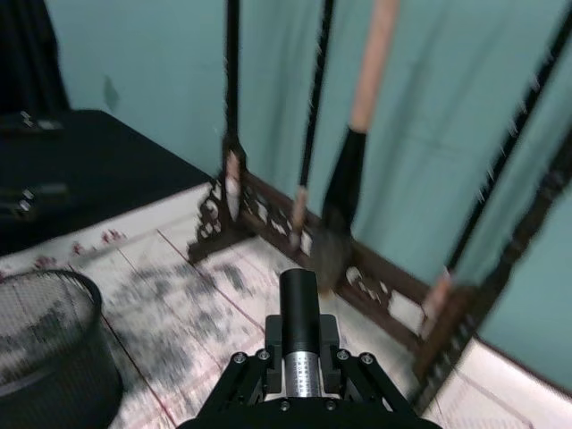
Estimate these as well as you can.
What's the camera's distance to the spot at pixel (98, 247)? 38.8 cm.
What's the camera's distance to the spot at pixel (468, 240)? 18.7 cm.
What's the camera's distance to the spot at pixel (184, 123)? 55.1 cm.
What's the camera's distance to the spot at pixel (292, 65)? 37.5 cm.
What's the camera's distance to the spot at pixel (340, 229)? 23.7 cm.
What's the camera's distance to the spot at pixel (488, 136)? 27.6 cm.
